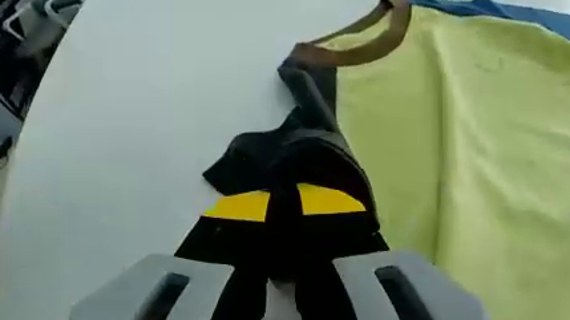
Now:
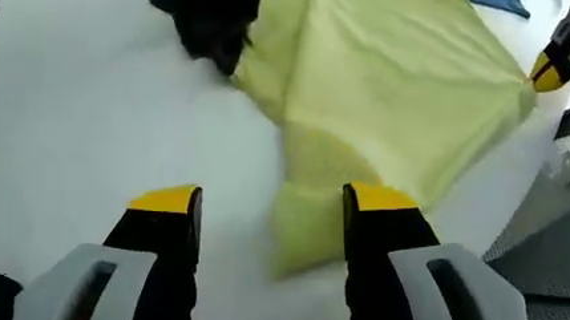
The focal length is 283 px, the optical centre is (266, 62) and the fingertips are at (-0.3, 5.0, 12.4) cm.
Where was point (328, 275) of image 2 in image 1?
out of view
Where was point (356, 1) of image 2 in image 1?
[491, 129]
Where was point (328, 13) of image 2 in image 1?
[470, 171]
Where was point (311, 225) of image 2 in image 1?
out of view
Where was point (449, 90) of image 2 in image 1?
out of view
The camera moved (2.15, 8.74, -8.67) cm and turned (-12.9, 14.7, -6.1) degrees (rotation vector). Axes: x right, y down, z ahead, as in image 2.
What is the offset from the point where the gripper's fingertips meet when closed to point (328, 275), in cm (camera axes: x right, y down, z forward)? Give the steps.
Match in image 1: out of view, so can't triangulate
Depth ≈ 13.2 cm
Right of the camera ≈ 3.8 cm
Down from the camera ≈ 12.9 cm
From the fingertips = (right, down, depth) − fingertips = (3.8, 12.9, 13.2) − (-0.3, 5.0, 12.4) = (4.1, 7.9, 0.8) cm
Would closing now pinch that exact spot? no
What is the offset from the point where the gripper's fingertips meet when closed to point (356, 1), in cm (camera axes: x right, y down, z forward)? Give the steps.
Match in image 1: (491, 129)
Lens distortion: too large to triangulate
Depth ≈ 27.3 cm
Right of the camera ≈ 9.2 cm
Down from the camera ≈ -6.1 cm
From the fingertips = (right, down, depth) − fingertips = (9.2, -6.1, 27.3) − (-0.3, 5.0, 12.4) = (9.5, -11.1, 14.9) cm
Would closing now pinch that exact spot? no
